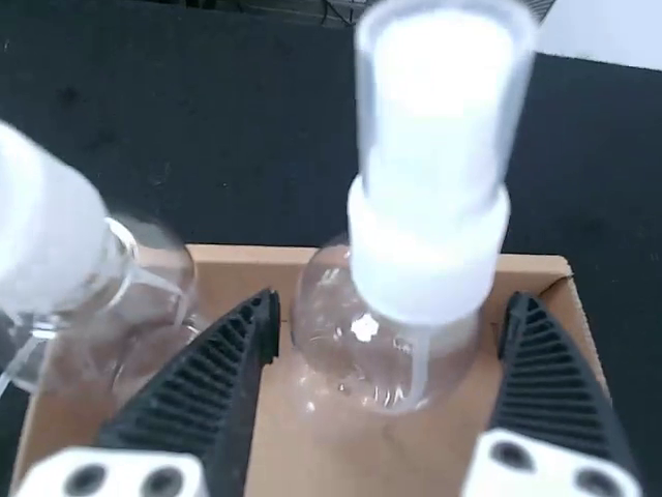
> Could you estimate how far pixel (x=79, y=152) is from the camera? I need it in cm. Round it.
about 21 cm
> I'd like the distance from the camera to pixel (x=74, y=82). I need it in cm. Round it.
about 22 cm
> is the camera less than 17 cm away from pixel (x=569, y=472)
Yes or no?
yes
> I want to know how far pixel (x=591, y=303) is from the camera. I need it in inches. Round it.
about 8 in
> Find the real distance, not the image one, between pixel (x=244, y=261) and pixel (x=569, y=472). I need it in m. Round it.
about 0.10 m
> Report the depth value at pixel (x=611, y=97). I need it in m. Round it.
about 0.26 m
